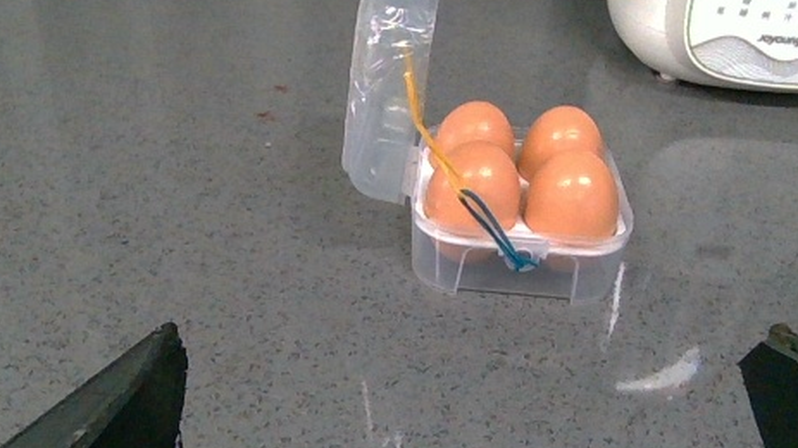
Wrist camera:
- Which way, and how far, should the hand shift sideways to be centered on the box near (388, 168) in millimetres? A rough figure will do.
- Left by 15mm
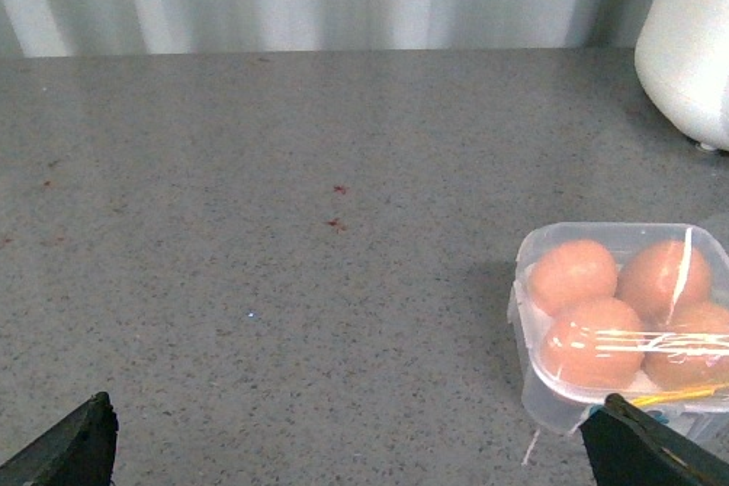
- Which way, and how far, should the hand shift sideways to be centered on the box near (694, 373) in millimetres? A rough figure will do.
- Right by 166mm
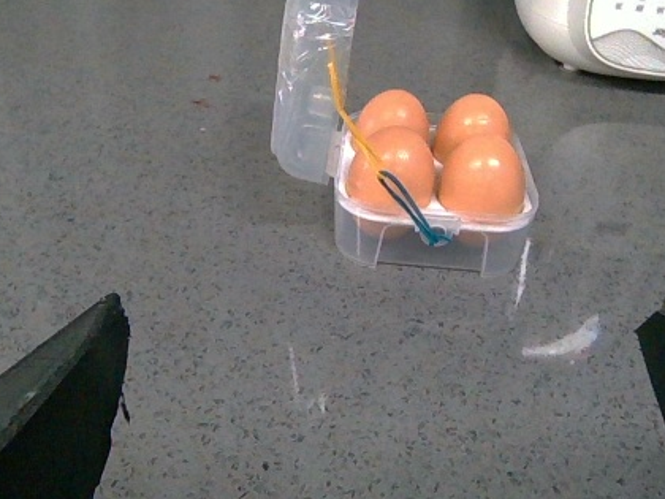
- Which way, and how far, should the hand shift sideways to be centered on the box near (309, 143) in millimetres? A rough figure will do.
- Left by 17mm
